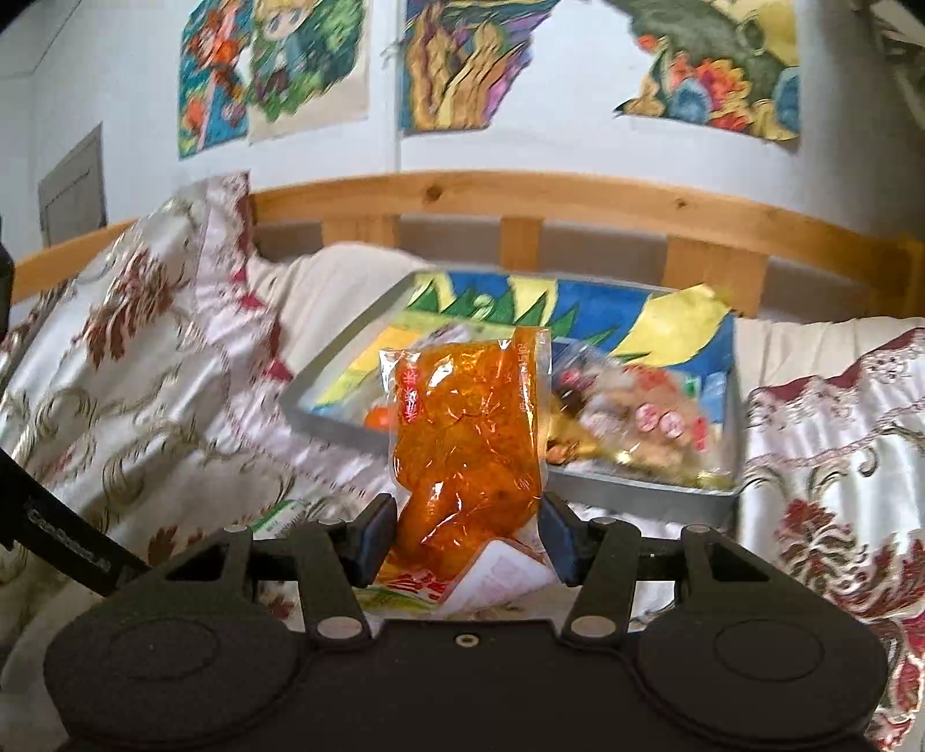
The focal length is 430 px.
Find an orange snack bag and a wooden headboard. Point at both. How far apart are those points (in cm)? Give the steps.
Orange snack bag: at (463, 403), depth ≈ 14.9 cm
Wooden headboard: at (724, 241), depth ≈ 37.5 cm
Difference in the image plane ≈ 32.0 cm
Depth difference = 37.5 - 14.9 = 22.6 cm
Total distance = sqrt(difference in the image plane^2 + depth difference^2) = sqrt(32.0^2 + 22.6^2) = 39.2 cm
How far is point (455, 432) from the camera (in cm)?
14.6
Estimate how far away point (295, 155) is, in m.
0.575
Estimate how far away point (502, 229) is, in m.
0.467
